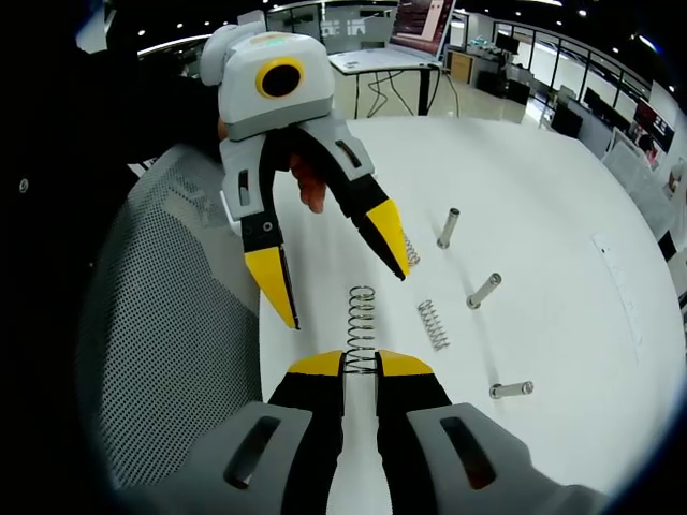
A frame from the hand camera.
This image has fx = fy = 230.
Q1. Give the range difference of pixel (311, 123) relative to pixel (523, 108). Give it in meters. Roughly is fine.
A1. -2.51 metres.

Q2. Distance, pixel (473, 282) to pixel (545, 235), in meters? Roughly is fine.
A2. 0.18 metres.

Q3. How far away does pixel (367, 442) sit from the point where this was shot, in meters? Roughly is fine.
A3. 0.15 metres.

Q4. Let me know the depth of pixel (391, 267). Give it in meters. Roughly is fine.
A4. 0.14 metres.

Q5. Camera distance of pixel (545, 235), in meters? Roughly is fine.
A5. 0.26 metres.

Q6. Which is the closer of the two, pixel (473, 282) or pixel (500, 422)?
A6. Pixel (500, 422).

